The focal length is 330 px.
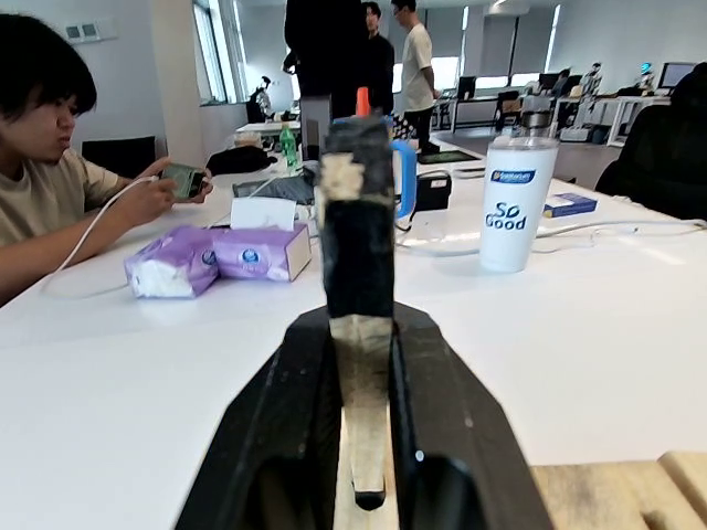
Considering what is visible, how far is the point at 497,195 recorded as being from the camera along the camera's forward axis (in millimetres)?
446

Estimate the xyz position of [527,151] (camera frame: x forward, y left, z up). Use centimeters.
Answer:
(40.8, -20.3, 16.7)

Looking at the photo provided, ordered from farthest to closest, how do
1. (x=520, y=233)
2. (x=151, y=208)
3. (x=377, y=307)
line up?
(x=151, y=208), (x=520, y=233), (x=377, y=307)

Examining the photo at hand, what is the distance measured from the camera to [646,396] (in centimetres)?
28.4

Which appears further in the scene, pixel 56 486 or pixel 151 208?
pixel 151 208

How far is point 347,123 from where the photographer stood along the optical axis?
65 millimetres

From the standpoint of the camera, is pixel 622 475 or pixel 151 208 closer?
pixel 622 475

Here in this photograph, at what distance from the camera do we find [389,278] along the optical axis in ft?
0.20

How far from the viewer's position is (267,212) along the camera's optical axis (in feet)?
1.69

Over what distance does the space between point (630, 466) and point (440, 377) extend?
0.23m

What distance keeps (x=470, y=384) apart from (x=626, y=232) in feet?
2.31

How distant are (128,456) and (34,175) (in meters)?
0.81

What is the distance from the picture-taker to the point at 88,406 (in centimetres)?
30.8

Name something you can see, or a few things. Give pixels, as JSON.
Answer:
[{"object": "wooden bar", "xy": [356, 220]}]

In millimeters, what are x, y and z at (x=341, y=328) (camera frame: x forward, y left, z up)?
(67, 4, -8)

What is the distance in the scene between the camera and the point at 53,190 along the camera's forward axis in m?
0.77

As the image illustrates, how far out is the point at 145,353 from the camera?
14.69 inches

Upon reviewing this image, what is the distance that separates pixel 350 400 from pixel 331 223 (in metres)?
0.04
